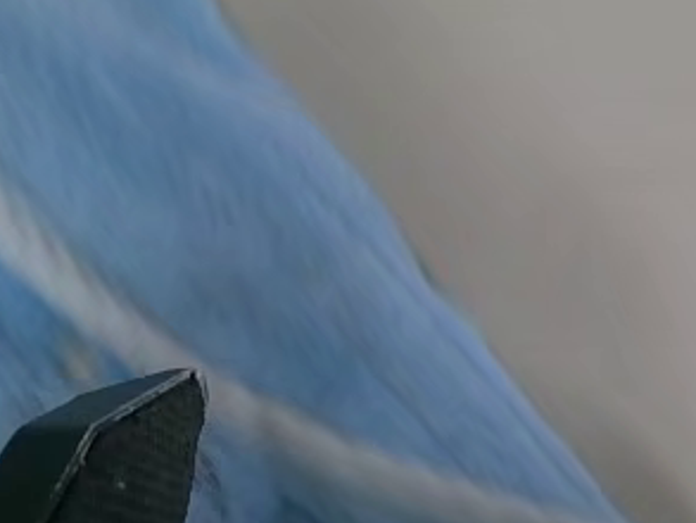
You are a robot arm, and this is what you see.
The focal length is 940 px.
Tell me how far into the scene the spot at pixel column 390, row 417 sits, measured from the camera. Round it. About 5 inches.
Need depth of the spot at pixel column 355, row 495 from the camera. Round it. About 5 inches.
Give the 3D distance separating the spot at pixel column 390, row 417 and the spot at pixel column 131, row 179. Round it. About 2 inches.
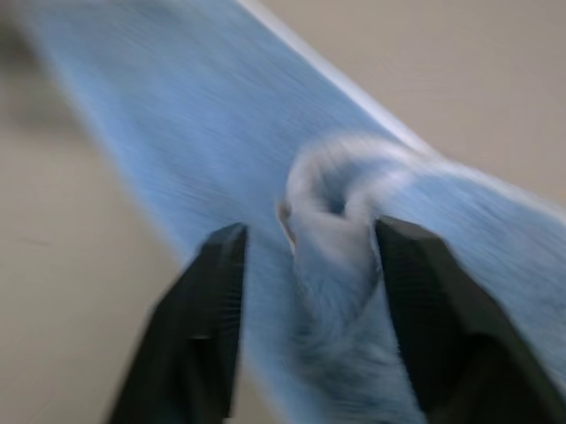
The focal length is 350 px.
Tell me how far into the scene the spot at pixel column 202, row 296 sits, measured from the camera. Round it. About 3 inches.
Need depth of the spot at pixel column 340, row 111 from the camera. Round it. About 7 inches.
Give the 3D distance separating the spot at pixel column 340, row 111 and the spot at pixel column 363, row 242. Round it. About 4 inches.
